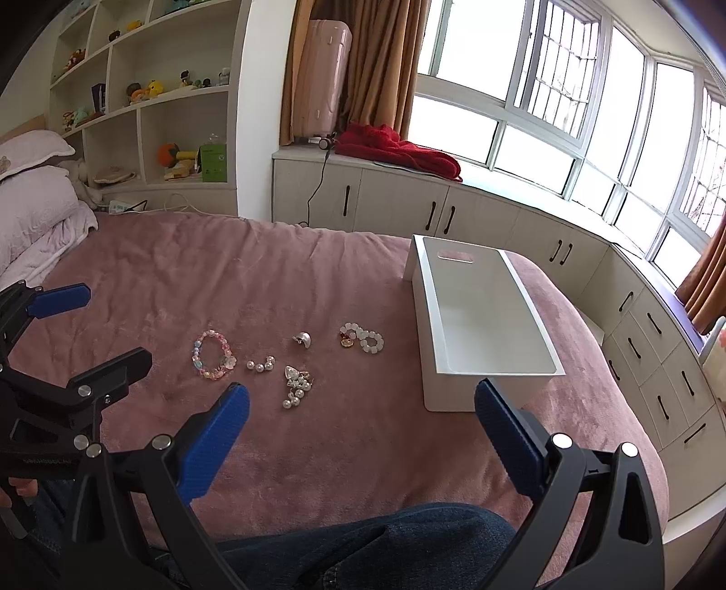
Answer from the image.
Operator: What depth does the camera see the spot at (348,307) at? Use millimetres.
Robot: Roughly 471 mm from the viewpoint.
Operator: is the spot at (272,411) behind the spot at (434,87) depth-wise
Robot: No
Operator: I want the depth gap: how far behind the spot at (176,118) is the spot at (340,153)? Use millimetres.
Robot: My estimate is 400 mm.
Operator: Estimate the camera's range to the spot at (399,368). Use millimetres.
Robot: Close to 392 mm.
